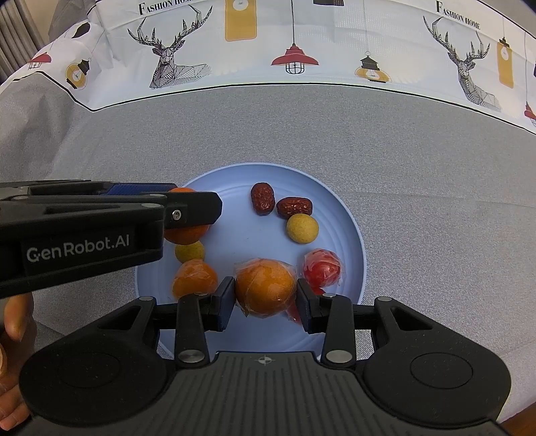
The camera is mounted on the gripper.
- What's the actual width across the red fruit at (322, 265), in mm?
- approximately 30 mm
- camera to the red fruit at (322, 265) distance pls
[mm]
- approximately 185 mm
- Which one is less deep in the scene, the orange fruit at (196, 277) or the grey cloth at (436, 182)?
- the orange fruit
